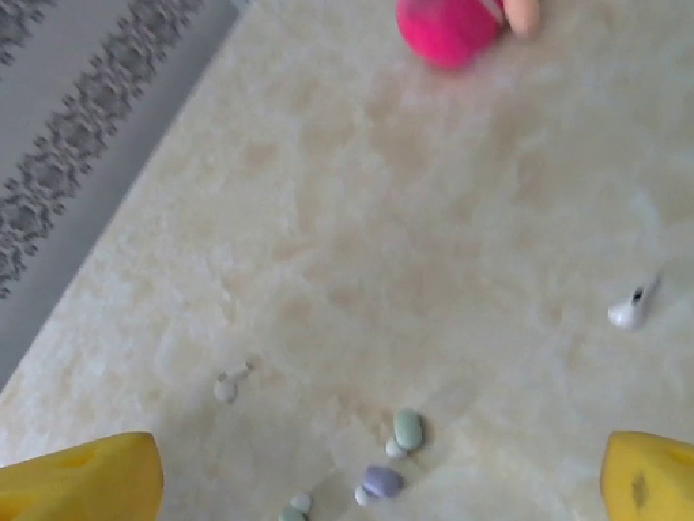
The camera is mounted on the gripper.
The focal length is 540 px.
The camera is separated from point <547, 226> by 31 centimeters.
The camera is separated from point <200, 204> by 57 centimeters.
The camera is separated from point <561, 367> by 27 centimeters.
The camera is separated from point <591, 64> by 35 centimeters.
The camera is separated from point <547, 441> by 26 centimeters.
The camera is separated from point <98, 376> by 53 centimeters.
